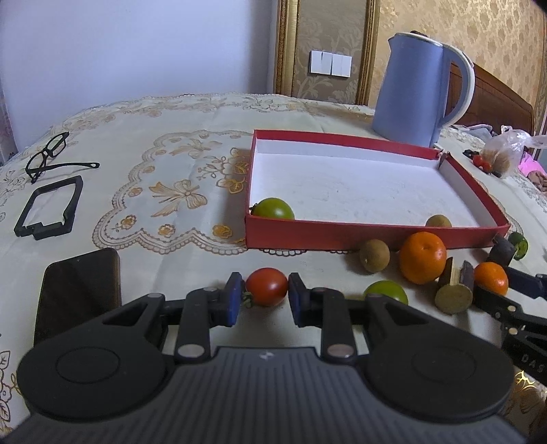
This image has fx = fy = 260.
Prompt: What is the distance between the camera and the surface at 407,171?
A: 1576 millimeters
B: 336 millimeters
C: 728 millimeters
Response: B

Prompt: What is the distance between the camera and the surface at 88,124?
A: 140 millimeters
B: 479 millimeters
C: 887 millimeters
D: 259 millimeters
Response: B

Prompt: What is the distance between the camera and the surface at 202,149?
A: 353 millimeters
B: 580 millimeters
Response: A

Prompt: What is the distance between the camera and the surface at 222,164?
A: 318 millimeters
B: 75 millimeters
C: 36 millimeters
D: 154 millimeters
Response: A

Prompt: What is the distance between the camera and the surface at 402,49?
A: 615 millimeters
B: 353 millimeters
Response: B

Prompt: What is the distance between the camera and the surface at 308,271?
A: 287 millimeters
B: 194 millimeters
Response: B

Prompt: Depth to the surface at 371,168, please.
A: 631 millimeters
B: 332 millimeters
C: 1196 millimeters
D: 2269 millimeters
Response: B

Prompt: Can you measure the surface at 402,49 to the surface at 222,164?
A: 784 millimeters
B: 402 millimeters
C: 206 millimeters
D: 1528 millimeters
Response: B

